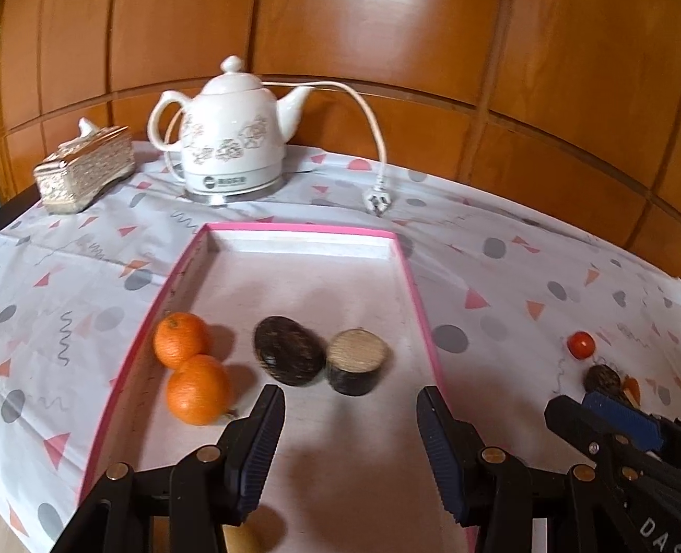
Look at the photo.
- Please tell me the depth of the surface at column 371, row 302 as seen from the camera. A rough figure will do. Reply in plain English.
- The distance between the lens and the surface at column 371, row 302 is 26 centimetres.
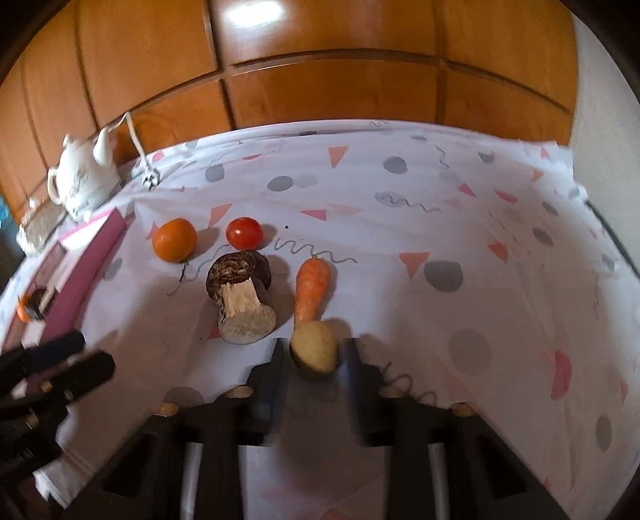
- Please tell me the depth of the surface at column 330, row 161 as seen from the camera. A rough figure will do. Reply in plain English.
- The distance between the lens and the surface at column 330, row 161 is 27 centimetres.
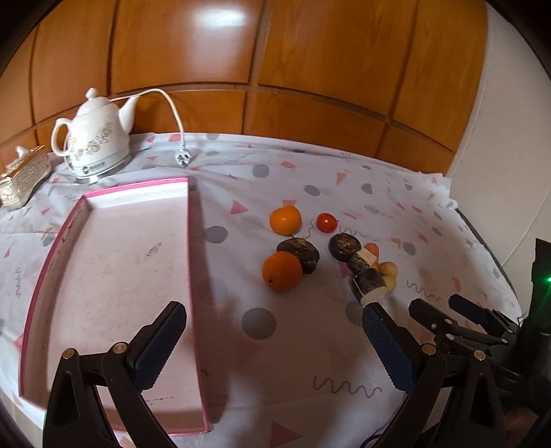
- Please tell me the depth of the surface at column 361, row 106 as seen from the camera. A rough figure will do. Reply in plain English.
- The distance between the lens and the surface at column 361, row 106 is 44 centimetres.
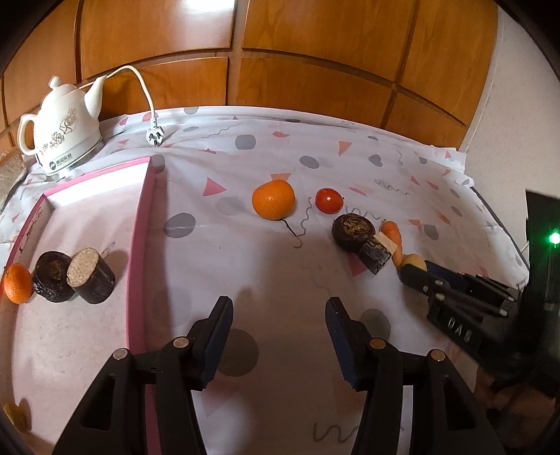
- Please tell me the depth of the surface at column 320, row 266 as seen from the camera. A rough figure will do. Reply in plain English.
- The distance between the lens and the surface at column 320, row 266 is 18 centimetres.
